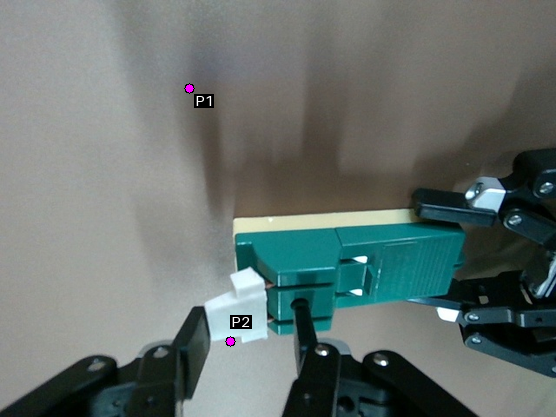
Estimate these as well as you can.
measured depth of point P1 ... 0.146 meters
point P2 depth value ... 0.226 meters
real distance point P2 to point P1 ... 0.163 meters
